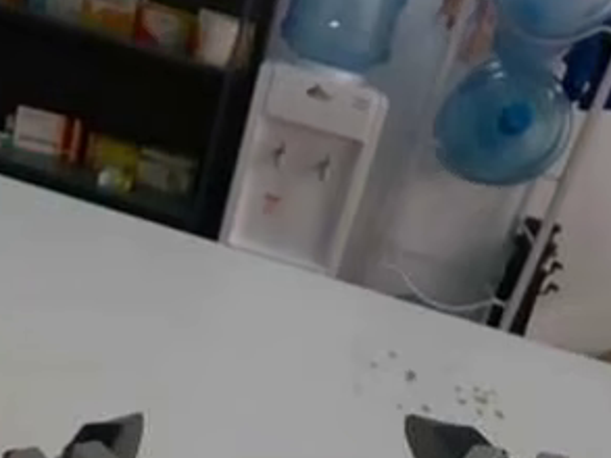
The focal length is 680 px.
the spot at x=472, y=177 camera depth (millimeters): 1574
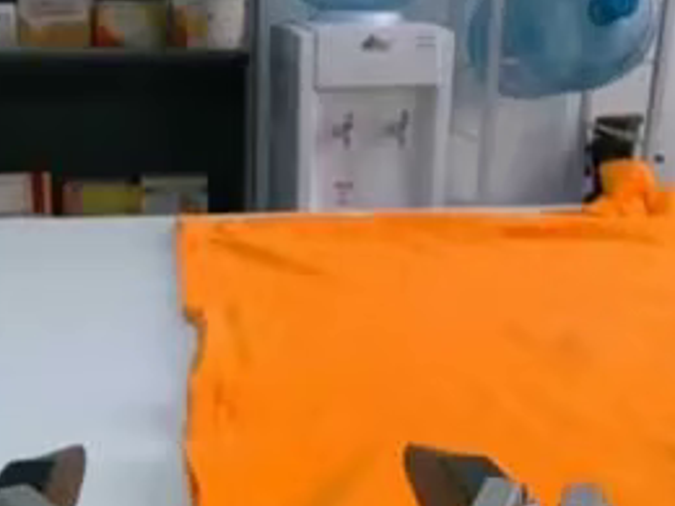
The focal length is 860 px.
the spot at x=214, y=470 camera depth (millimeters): 331
